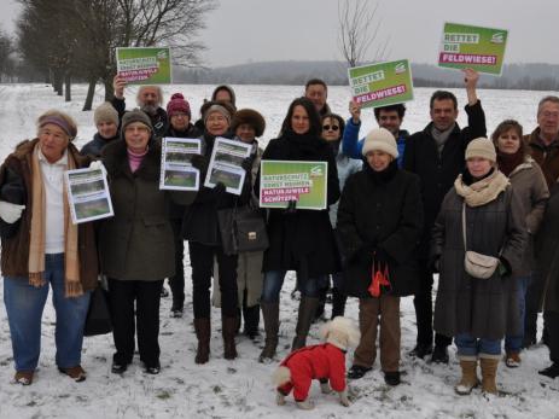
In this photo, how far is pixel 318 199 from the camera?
514 centimetres

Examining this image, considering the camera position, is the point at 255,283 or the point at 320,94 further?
the point at 320,94

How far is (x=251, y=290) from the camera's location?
5673 millimetres

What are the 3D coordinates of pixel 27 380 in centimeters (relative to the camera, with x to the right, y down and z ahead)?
(-236, 160, 503)

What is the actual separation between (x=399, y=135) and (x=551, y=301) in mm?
2333

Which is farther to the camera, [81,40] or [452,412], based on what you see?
[81,40]

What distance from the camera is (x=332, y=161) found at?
17.8ft

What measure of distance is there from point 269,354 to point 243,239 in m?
1.35

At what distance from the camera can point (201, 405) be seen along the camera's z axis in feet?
15.8

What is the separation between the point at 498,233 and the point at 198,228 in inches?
114

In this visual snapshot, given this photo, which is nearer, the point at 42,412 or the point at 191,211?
the point at 42,412

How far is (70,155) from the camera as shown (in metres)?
4.89

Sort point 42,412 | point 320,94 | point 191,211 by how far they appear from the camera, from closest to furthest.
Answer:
1. point 42,412
2. point 191,211
3. point 320,94

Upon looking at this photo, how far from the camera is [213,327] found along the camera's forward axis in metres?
6.64

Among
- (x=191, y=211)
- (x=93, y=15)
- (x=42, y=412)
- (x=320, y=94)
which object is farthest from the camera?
(x=93, y=15)

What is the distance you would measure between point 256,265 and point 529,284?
306 cm

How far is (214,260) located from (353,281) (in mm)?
1651

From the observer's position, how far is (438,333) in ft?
18.3

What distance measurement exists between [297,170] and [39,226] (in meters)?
2.37

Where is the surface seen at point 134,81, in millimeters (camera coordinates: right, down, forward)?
(-1847, -1636, 6802)

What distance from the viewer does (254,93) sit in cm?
3854

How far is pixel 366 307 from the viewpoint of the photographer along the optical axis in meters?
5.20

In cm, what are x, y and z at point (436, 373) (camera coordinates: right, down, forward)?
(164, 172, 542)
